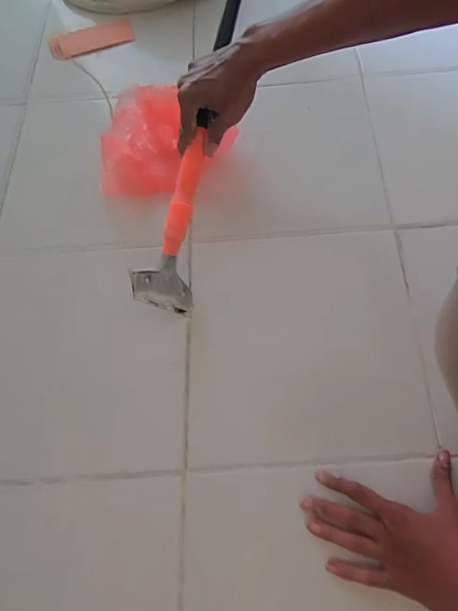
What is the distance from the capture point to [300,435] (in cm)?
52.9

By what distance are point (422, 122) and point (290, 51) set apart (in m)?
0.39

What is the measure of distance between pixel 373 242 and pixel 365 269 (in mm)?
41

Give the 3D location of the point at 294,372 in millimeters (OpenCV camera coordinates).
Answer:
(90, 88, 571)

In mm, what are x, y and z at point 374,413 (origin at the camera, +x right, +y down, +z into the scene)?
(184, 133, 531)

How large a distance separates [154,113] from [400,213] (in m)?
0.45

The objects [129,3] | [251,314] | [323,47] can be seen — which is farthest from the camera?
[129,3]

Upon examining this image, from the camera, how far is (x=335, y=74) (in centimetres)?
65.9

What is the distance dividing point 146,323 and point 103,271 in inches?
4.02

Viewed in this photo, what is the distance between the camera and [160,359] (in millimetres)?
574

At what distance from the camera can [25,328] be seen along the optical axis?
60.6 centimetres

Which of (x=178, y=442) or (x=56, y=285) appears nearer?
(x=178, y=442)

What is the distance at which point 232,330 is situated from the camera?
595 mm

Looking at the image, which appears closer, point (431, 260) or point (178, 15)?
point (431, 260)

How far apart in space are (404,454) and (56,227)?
572 mm

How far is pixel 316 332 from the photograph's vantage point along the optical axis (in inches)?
23.18

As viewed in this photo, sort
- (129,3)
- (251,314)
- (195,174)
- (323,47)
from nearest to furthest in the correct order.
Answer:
1. (323,47)
2. (195,174)
3. (251,314)
4. (129,3)

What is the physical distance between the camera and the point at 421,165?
70.2cm

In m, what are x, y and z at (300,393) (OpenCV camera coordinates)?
(0.096, 0.113, 0.557)

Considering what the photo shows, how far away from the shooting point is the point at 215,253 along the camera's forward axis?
0.60m

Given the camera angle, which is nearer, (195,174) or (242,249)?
(195,174)

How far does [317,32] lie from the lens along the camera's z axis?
39.8 cm

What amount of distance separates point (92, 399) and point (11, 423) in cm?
9.6
